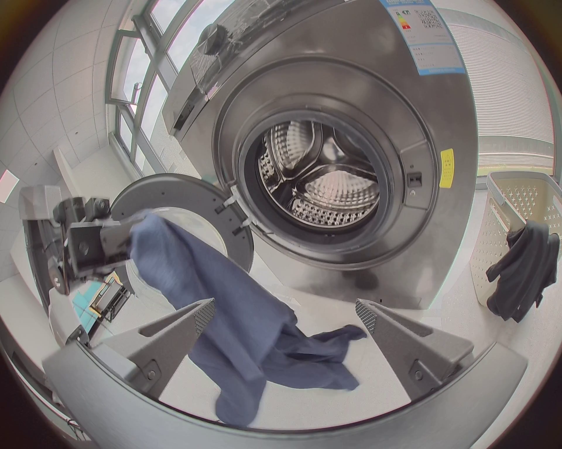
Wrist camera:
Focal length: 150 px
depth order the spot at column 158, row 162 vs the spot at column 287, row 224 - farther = spot at column 158, row 162
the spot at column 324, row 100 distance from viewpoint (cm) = 16.6
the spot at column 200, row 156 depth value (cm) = 35.1
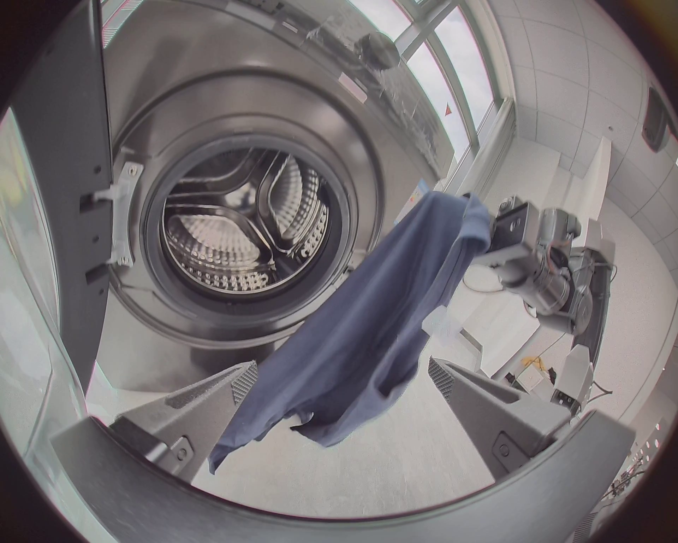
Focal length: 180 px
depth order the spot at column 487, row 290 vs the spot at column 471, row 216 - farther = spot at column 487, row 290
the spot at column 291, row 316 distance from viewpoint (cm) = 38.0
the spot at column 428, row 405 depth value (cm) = 77.6
